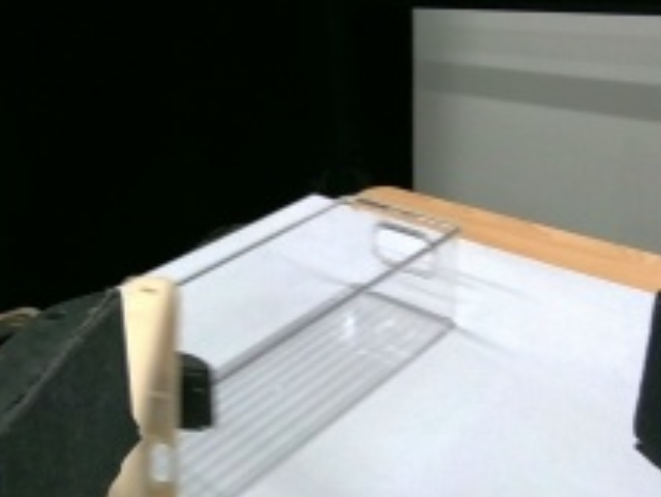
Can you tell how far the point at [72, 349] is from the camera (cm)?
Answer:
Approximately 7.9 centimeters.
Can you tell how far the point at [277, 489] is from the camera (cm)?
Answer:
Approximately 34.1 centimeters.
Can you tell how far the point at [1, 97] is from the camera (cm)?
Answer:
Approximately 106.7 centimeters.
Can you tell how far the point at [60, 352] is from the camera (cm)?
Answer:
Approximately 7.7 centimeters.
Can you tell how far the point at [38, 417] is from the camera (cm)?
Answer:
Approximately 6.9 centimeters.
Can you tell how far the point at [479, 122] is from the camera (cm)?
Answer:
Approximately 174.9 centimeters.
